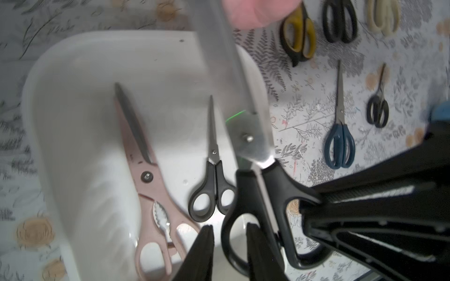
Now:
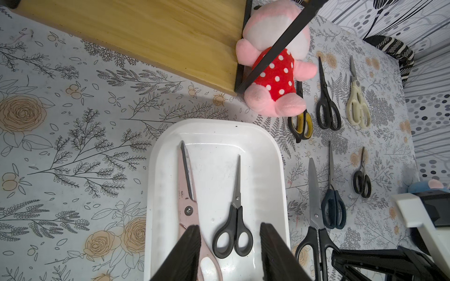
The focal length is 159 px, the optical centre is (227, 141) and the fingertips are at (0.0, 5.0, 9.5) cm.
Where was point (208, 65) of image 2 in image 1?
out of view
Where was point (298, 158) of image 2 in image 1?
[295, 89]
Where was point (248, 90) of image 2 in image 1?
out of view
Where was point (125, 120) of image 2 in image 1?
[13, 62]
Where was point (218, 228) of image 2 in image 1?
[193, 190]
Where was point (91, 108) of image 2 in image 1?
out of view
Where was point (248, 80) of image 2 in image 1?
out of view
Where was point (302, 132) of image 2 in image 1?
[300, 50]
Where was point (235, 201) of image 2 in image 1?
[212, 156]
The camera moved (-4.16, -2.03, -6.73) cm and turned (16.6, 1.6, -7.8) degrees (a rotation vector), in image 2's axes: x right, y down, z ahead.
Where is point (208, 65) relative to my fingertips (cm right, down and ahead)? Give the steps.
In image 1: out of view, so can't triangulate
Depth by eye ≈ 26.0 cm
Right of the camera ≈ -3.3 cm
Down from the camera ≈ -11.7 cm
From the fingertips = (right, down, depth) - fingertips = (-3.3, -11.7, 26.0) - (0.0, 5.0, 9.5) = (-3.3, -16.7, 16.5) cm
Between the fingers? no
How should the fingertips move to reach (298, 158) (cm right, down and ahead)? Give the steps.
In image 1: (295, 89)
Lens distortion: small, but non-square pixels can throw off triangulation
Depth by eye ≈ 31.9 cm
Right of the camera ≈ 14.1 cm
Down from the camera ≈ 3.2 cm
From the fingertips = (right, down, depth) - fingertips = (14.1, 3.2, 31.9) - (0.0, 5.0, 9.5) = (14.1, -1.8, 22.4) cm
Between the fingers? no
